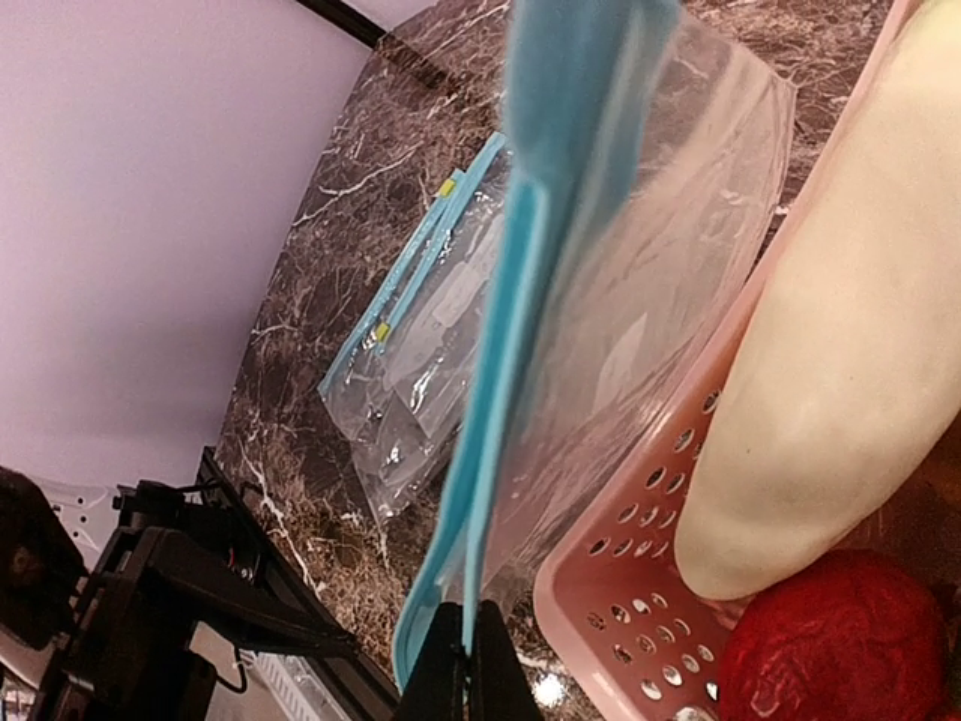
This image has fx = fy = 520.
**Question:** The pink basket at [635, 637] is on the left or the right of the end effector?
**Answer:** right

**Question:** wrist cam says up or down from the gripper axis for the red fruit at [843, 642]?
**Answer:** down

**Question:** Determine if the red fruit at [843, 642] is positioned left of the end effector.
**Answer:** nope

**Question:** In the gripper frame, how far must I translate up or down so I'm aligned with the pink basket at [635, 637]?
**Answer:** down by 6.0 cm

